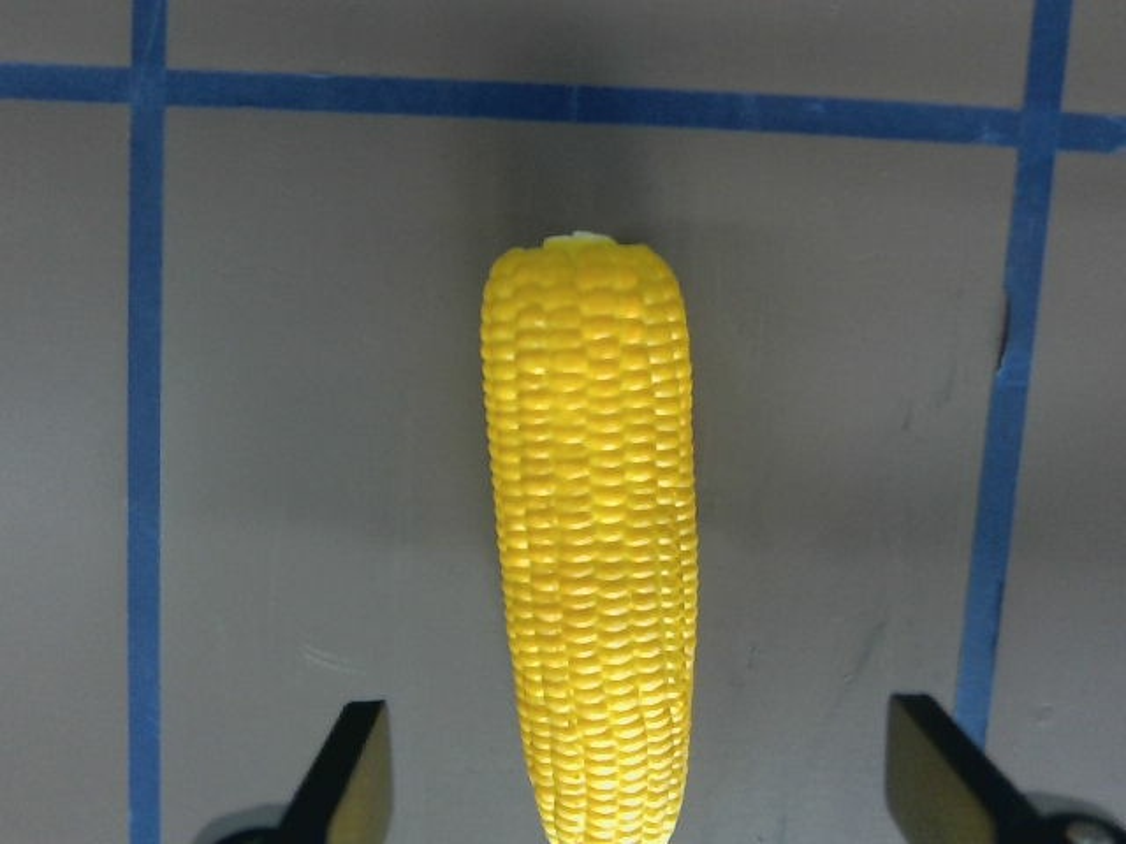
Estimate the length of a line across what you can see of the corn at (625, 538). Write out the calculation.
Actual size ≈ 4.8 cm
Endpoints: (497, 543), (696, 536)
Size in the image = √((696 − 497)² + (543 − 536)²) = 199 px
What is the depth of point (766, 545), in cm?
22.6
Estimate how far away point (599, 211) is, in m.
0.219
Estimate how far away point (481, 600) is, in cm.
23.2
